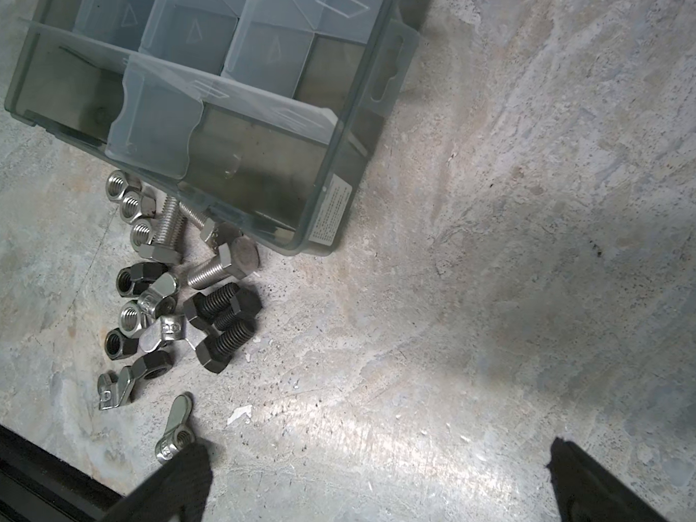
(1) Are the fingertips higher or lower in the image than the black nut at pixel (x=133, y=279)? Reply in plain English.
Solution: In the image, the fingertips appear lower than the black nut at pixel (x=133, y=279).
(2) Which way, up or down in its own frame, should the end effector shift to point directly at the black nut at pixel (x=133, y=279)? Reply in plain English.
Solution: For pointing at the black nut at pixel (x=133, y=279), the required vertical shift in the gripper frame is down.
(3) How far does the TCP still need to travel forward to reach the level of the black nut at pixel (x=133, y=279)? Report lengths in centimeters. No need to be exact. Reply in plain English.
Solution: Along the gripper's pointing direction, the black nut at pixel (x=133, y=279) lies ahead of the fingertips by 15 centimeters.
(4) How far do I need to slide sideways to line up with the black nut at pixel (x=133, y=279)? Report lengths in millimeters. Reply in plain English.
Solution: The off-center distance of the black nut at pixel (x=133, y=279) from the gripper centerline is 169 millimeters left.
